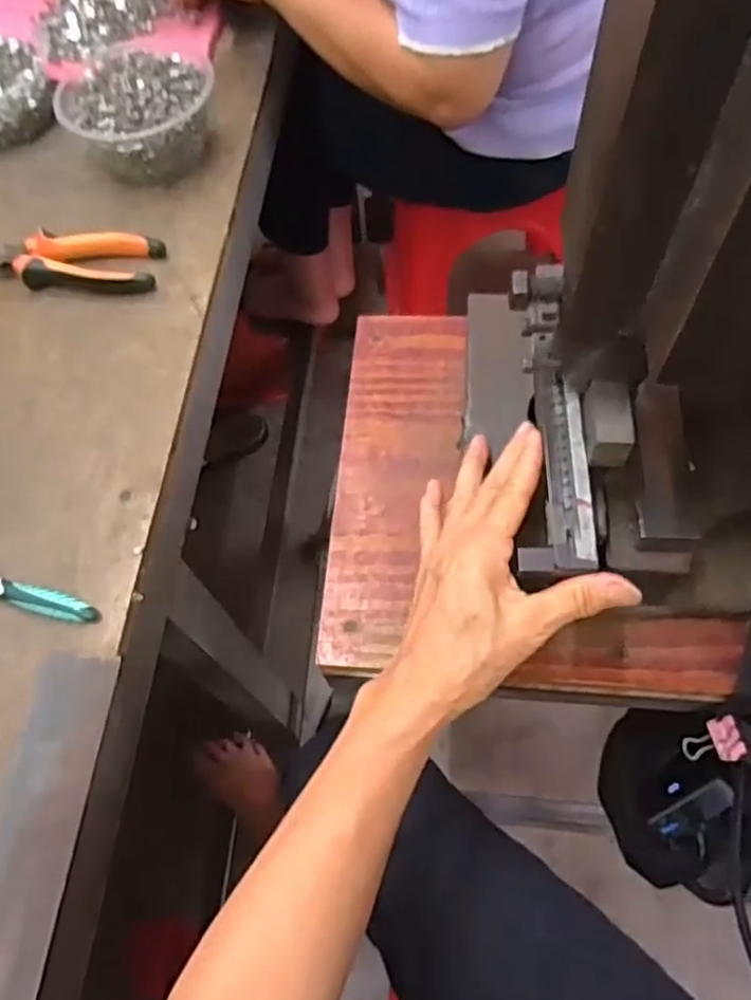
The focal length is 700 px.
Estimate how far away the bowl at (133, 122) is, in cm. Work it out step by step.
Edges: (54, 113), (210, 113)
Physical size ≈ 14.0 cm
Size in pixels = 210 − 54 = 156 px
Distance from the camera = focal length × physical size / size in pixels = 700 × 14.0 / 156 = 62.8 cm
